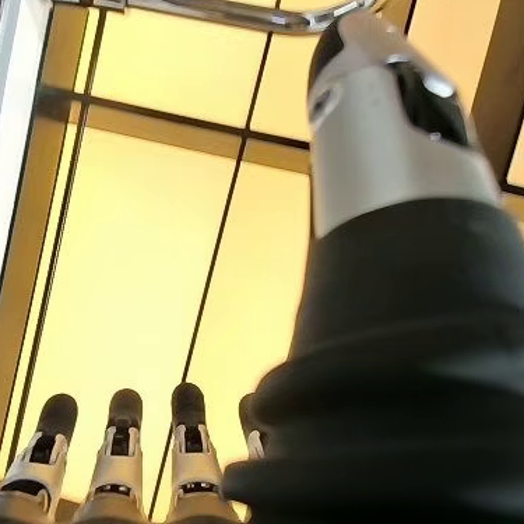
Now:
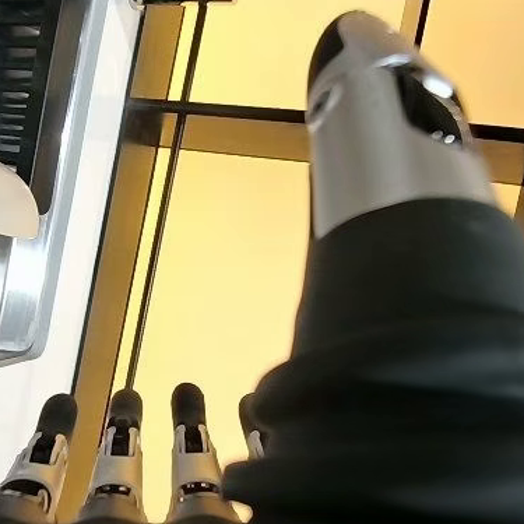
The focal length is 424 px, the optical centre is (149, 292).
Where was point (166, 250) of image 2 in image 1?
[75, 215]
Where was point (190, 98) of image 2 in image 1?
[92, 91]
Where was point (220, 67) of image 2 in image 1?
[118, 65]
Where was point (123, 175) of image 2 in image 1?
[36, 144]
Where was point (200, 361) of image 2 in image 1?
[98, 308]
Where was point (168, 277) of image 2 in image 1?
[73, 239]
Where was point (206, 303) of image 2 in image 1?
[103, 262]
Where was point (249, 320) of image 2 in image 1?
[137, 276]
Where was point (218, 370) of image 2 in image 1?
[112, 316]
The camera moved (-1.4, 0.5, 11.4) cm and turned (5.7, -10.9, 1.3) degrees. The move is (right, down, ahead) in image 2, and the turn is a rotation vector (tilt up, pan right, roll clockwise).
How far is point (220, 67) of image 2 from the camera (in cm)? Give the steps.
Match in image 1: (118, 65)
Lens distortion: small
Without the rotation = (118, 65) rotated by (-5.7, 10.9, -1.3) degrees = (194, 116)
Disparity in y = 116 - 67 = 49 px
Pixels from centre = 116 - 292 = -176 px
Depth = (focal length · move down - pixels from centre · move ahead) / disparity = (424 · 0.5 - (-176) · 11.4) / 49 = (212 - (-2006.4)) / 49 = 2218.4 / 49 = 45.3 cm
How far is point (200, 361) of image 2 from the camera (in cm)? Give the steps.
Match in image 1: (98, 308)
Lens distortion: small
Without the rotation = (98, 308) rotated by (-5.7, 10.9, -1.3) degrees = (180, 351)
Disparity in x = 180 - 200 = -20 px
Pixels from centre = 180 - 149 = 31 px
Depth = (focal length · move right - pixels from centre · move ahead) / disparity = (424 · (-1.4) - 31 · 11.4) / (-20) = (-593.6 - 353.4) / (-20) = -947 / (-20) = 47.4 cm
